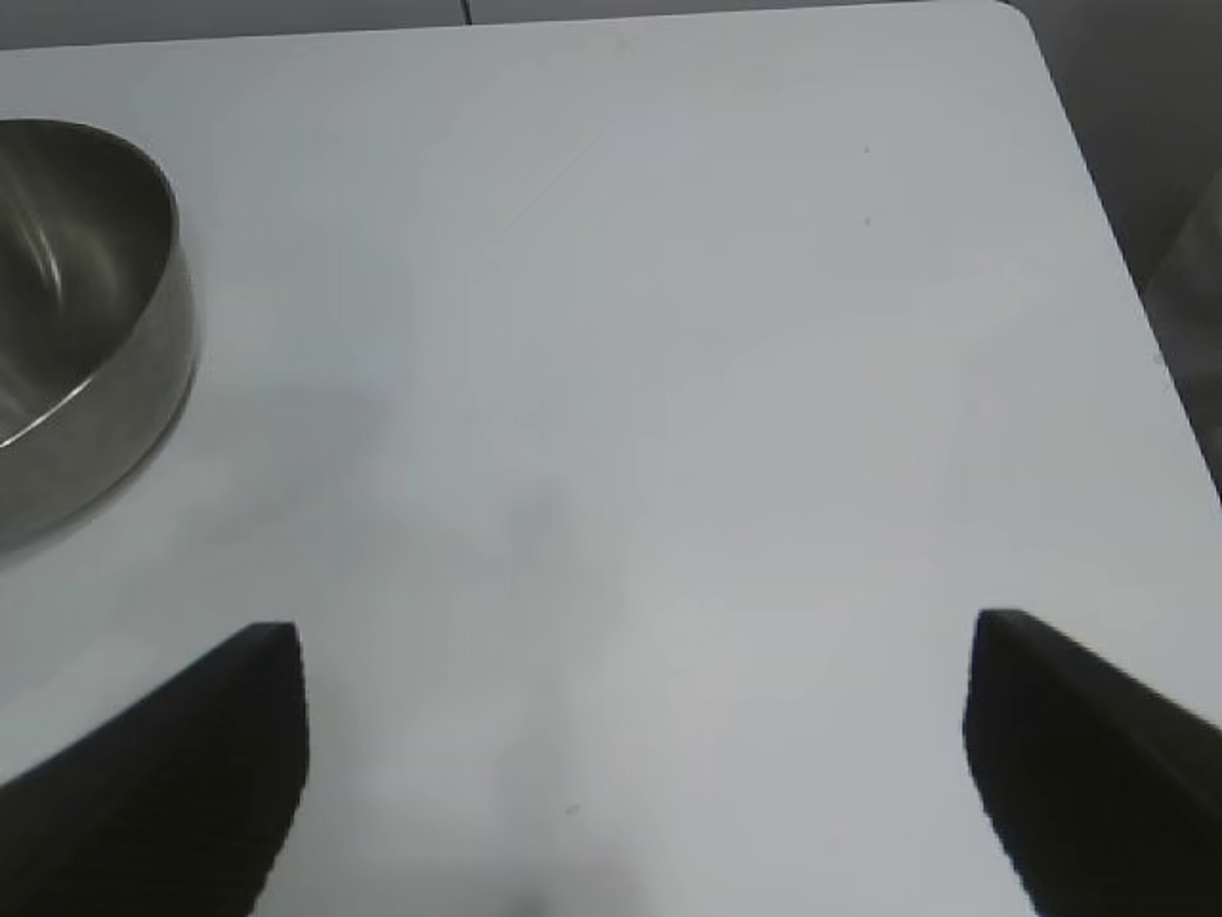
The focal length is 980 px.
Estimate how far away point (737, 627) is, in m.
0.348
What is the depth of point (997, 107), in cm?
53.5
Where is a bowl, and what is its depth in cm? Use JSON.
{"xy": [96, 291], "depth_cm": 44.7}
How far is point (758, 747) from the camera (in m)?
0.321
